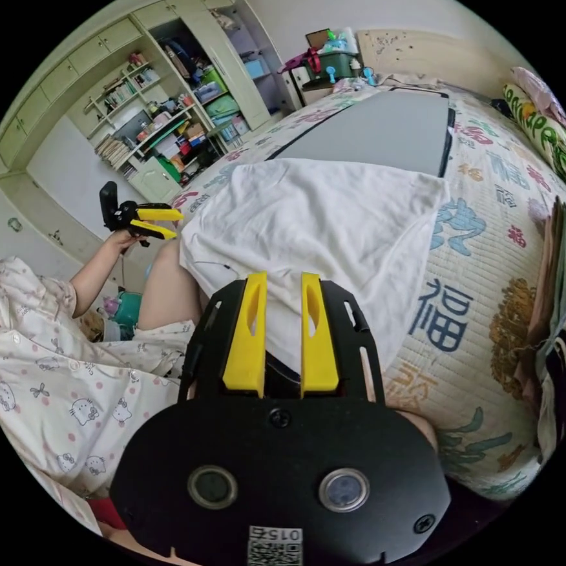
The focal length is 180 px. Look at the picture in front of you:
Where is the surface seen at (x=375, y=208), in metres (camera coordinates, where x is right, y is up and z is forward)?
(0.169, 0.134, 0.288)

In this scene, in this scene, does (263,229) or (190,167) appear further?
(190,167)

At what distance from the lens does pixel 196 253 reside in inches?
18.01

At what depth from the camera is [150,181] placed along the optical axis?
6.088ft

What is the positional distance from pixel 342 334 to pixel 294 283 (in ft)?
0.660

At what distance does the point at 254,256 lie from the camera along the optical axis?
342 mm

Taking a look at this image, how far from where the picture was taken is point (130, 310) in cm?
120.7

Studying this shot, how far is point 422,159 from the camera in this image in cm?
30.7

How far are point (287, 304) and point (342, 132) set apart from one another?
25.95 inches

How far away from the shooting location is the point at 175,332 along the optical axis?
432 mm

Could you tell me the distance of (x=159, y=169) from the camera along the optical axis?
1.845 metres

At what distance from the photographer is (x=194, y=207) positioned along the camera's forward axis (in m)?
0.639

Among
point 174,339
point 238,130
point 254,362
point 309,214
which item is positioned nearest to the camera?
point 254,362

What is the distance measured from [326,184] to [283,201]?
99 mm

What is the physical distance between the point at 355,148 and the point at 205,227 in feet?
1.664

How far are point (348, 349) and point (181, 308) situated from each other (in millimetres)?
534

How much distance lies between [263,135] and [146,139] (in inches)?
79.28

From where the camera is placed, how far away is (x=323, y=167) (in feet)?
1.215

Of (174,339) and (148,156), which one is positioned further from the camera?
(148,156)

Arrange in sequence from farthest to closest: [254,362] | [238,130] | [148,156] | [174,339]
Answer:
[238,130] > [148,156] > [174,339] > [254,362]

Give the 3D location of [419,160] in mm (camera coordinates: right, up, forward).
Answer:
(341, 298, 309)

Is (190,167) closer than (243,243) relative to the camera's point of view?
No

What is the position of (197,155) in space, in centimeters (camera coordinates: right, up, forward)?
(-140.4, 208.7, 233.4)
